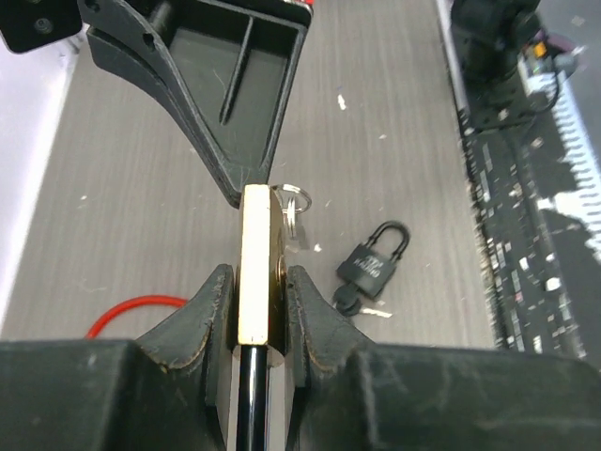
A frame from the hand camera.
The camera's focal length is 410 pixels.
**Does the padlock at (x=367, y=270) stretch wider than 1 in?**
Yes.

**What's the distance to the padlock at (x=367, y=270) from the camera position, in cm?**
Approx. 47.5 cm.

